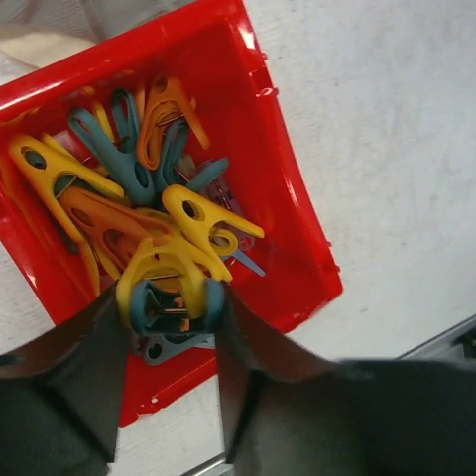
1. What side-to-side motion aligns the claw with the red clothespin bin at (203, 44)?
Right: 0.4 in
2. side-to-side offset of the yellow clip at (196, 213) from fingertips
Right: 0.3 in
